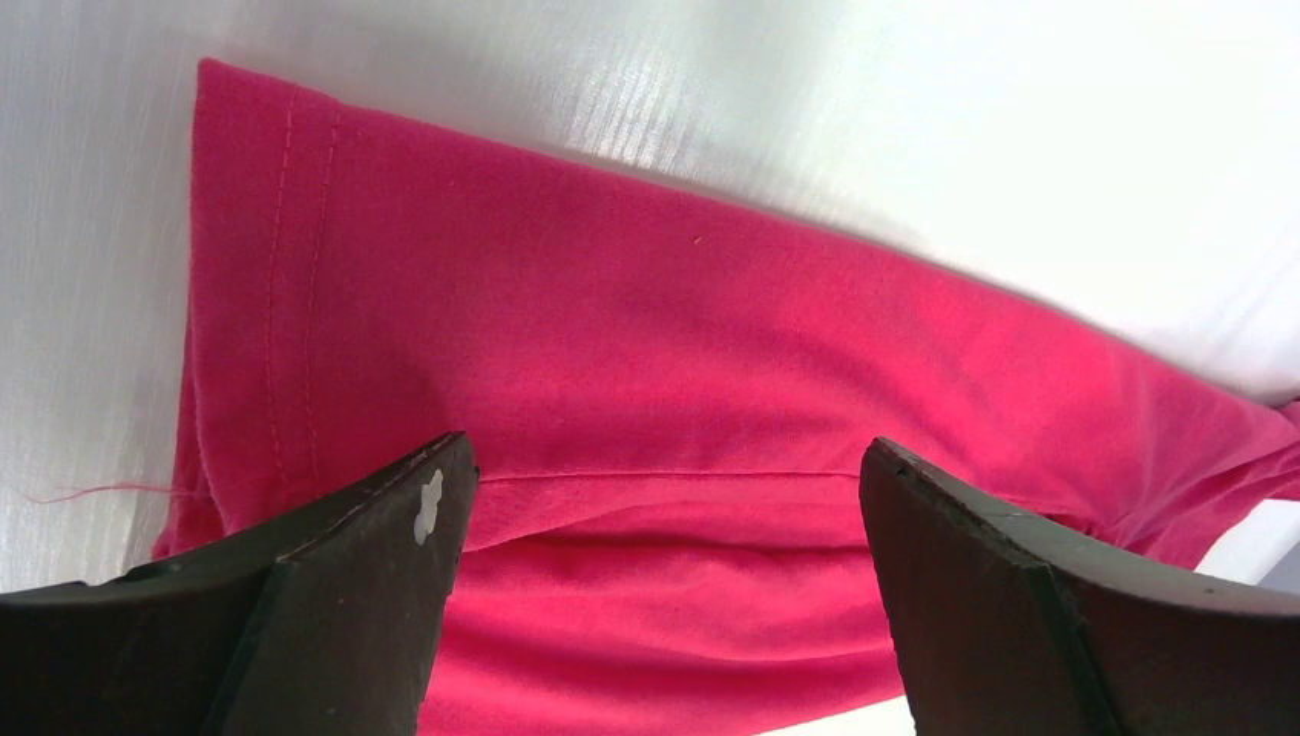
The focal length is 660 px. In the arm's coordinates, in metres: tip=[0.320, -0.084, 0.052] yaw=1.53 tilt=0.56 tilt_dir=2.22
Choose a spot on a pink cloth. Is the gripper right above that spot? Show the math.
Pink cloth: pixel (670, 345)
Going straight down, the gripper lands at: (607, 386)
Gap right in the picture ≈ 0.018 m
Gap up in the picture ≈ 0.009 m
Picture right, in the arm's axes = (cos(yaw), sin(yaw)) = (cos(1.53), sin(1.53)) = (0.041, 0.999)
Picture up, in the arm's axes = (-sin(yaw), cos(yaw)) = (-0.999, 0.041)
Move = gap right × picture right + gap up × picture up = 0.018 × (0.041, 0.999) + 0.009 × (-0.999, 0.041) = (-0.008, 0.018) m
Goal = tip + move = (0.320, -0.084) + (-0.008, 0.018) = (0.312, -0.066) m
Distance to move = √((-0.008)² + 0.018²) = 0.01970 m
Lined up (within 0.02 m)? 0.01970 < 0.02, so yes
